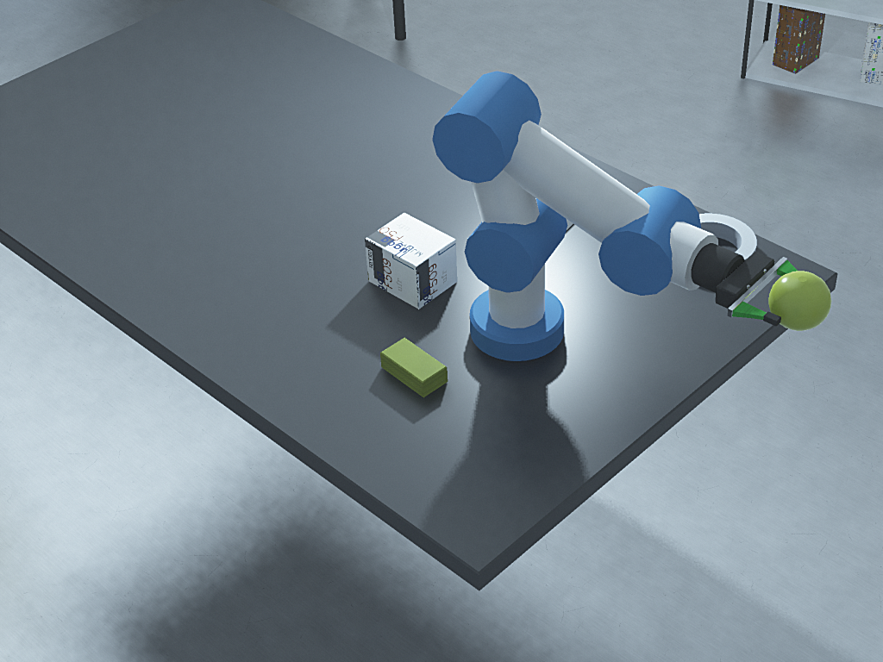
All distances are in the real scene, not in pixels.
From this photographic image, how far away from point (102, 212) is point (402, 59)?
161.6 cm

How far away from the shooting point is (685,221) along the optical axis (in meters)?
1.642

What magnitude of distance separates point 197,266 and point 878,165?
174.1 cm

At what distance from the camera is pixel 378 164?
2081 mm

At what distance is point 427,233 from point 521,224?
21.6cm

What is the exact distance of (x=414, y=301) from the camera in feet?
5.987

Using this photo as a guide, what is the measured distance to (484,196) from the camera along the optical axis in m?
1.632

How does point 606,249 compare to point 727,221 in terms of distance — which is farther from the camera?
point 727,221

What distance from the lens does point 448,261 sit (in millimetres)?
1832

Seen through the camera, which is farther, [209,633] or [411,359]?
[209,633]

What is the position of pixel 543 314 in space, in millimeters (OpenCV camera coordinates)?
(124, -20, 1757)

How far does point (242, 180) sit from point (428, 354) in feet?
1.627

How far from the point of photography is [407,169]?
206.8 cm

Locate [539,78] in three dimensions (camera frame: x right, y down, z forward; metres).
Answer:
(0.231, -0.597, 3.415)

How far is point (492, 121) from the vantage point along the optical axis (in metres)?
1.554

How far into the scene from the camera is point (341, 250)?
1928 mm

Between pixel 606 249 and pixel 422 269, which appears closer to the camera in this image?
pixel 606 249
